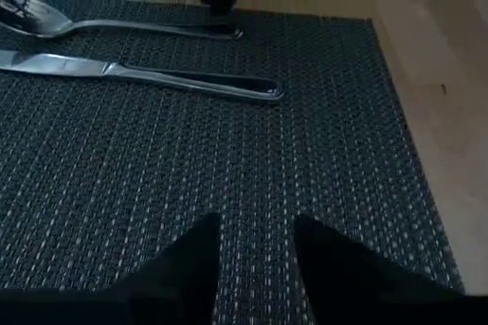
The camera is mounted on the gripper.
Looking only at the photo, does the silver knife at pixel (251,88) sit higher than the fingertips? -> Yes.
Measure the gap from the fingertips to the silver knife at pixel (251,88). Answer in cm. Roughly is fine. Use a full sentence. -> Measured at the fingertips, my distance to the silver knife at pixel (251,88) is 11cm.
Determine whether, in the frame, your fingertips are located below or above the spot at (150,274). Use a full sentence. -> In the frame, the fingertips are above the spot at (150,274).
